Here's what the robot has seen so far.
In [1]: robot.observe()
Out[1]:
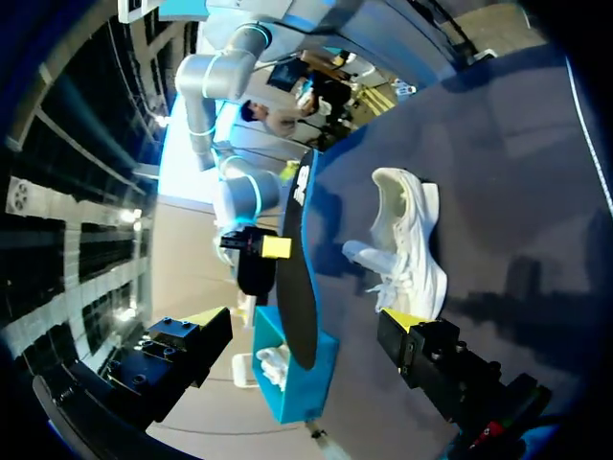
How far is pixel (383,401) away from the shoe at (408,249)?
13.2 inches
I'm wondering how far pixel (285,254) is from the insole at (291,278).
1.1 inches
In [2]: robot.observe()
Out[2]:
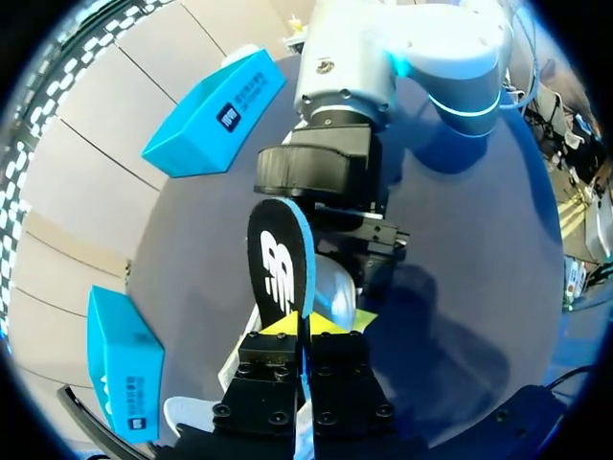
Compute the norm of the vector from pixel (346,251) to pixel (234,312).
7.2 inches
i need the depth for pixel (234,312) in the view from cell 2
10.6 inches
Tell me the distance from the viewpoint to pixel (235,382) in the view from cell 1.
69.7 inches
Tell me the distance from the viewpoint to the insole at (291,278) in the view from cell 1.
8.6 inches
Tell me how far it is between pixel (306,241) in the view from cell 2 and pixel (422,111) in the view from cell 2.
14.0 inches
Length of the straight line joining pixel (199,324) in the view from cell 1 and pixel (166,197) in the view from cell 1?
96.8 inches
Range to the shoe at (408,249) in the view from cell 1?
10.3 inches
